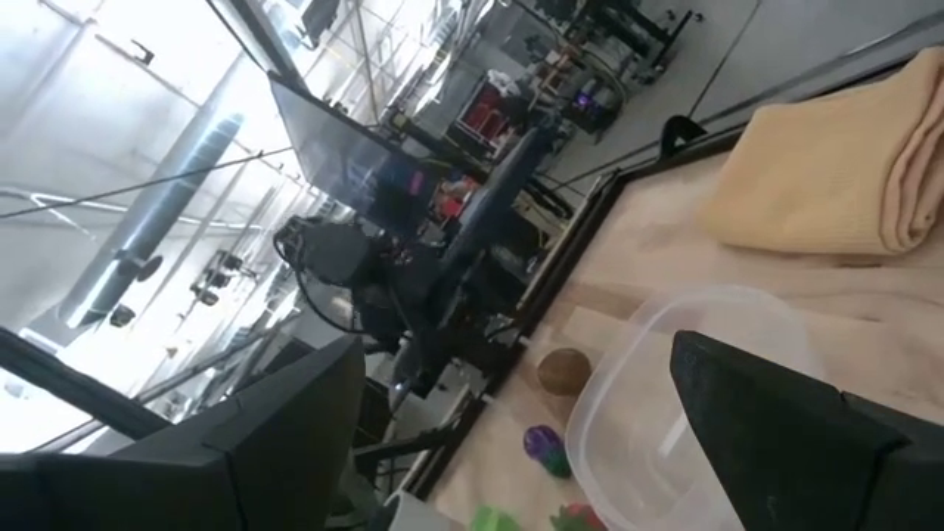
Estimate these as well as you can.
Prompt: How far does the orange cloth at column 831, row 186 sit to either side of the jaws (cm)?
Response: 22.9 centimetres right.

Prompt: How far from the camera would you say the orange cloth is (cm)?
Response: ~32.0 centimetres.

